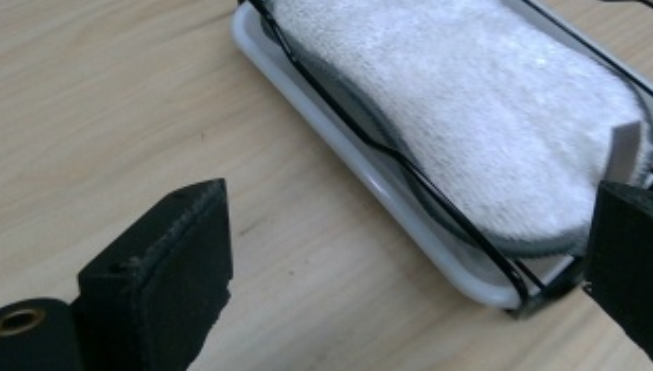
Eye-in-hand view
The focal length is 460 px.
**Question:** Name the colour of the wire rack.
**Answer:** black

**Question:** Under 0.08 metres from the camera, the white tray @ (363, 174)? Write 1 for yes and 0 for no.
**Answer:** 0

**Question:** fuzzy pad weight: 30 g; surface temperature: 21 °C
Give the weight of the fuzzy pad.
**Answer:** 30 g

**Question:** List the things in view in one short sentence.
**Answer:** A fuzzy white pad with a grey edge sits in a black wire rack on a pale tray, on a wood-grain surface between two black gripper jaws.

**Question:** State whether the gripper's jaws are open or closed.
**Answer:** open

